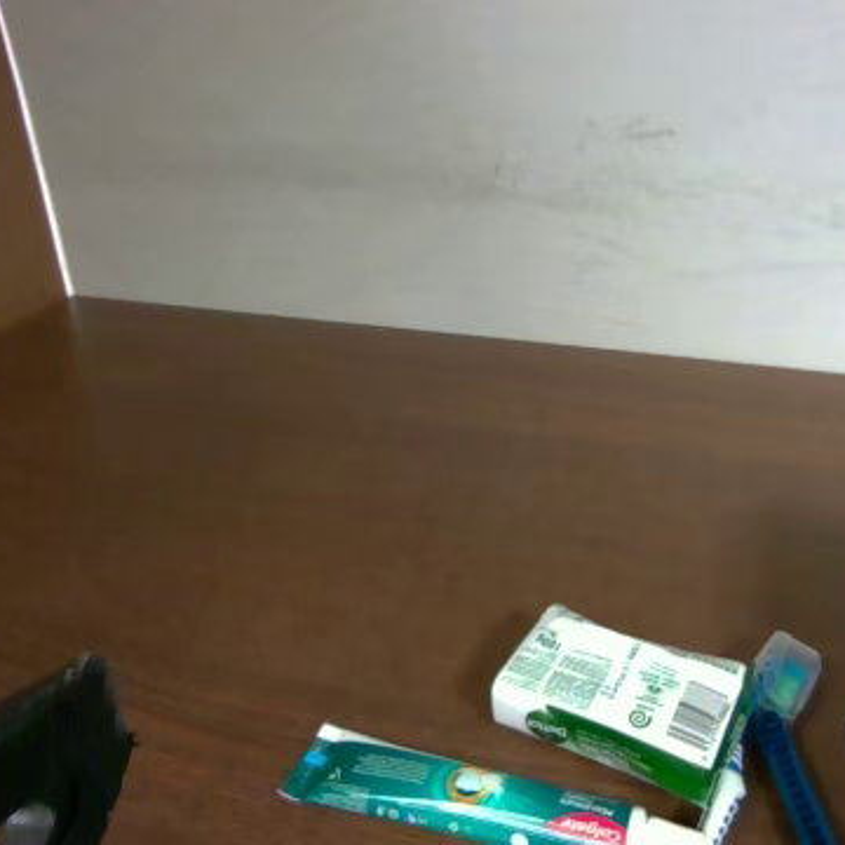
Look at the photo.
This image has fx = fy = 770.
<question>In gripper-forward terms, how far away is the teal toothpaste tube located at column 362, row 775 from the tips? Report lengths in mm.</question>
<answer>116</answer>
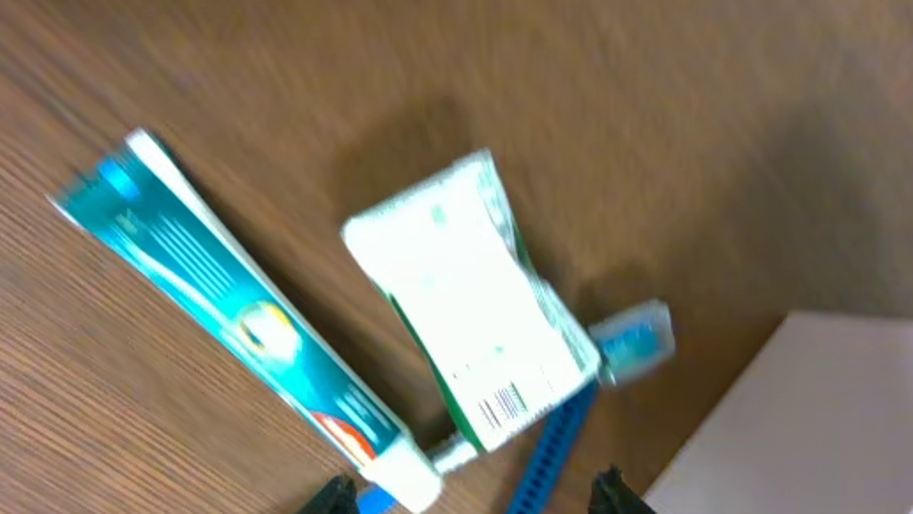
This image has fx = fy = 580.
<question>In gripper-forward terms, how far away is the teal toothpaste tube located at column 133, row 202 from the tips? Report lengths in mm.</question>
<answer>97</answer>
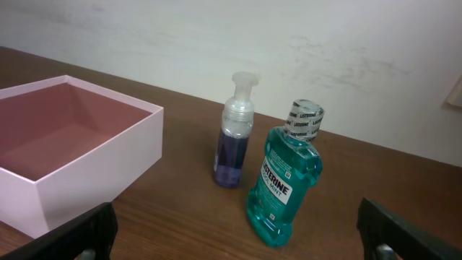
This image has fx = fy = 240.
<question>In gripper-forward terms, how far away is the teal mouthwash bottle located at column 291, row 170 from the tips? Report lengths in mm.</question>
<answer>121</answer>
